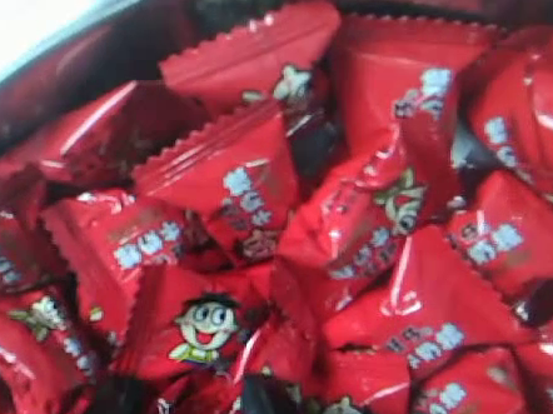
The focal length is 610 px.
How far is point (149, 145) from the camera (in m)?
0.122
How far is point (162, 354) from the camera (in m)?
0.122
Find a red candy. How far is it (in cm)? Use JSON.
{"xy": [86, 149], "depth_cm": 11.7}
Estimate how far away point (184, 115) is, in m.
0.113
